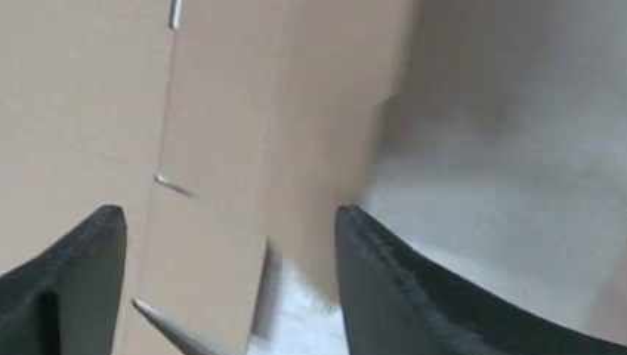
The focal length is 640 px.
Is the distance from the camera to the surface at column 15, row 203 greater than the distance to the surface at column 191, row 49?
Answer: Yes
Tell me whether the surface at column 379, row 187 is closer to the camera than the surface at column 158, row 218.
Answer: Yes
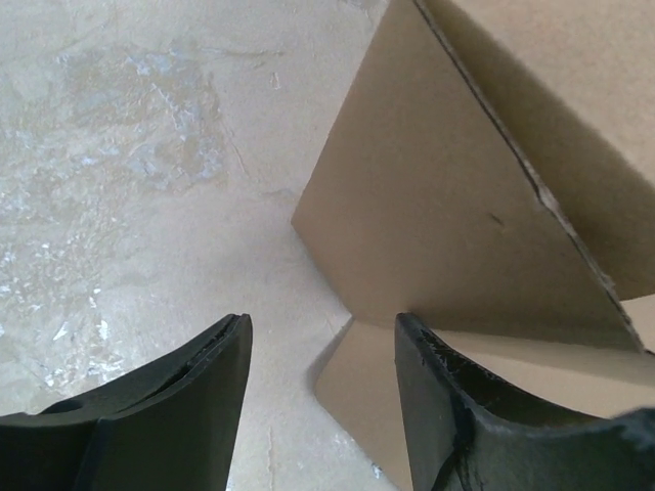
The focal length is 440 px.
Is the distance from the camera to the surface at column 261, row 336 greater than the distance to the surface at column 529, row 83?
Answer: Yes
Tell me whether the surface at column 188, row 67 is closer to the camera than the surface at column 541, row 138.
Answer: No
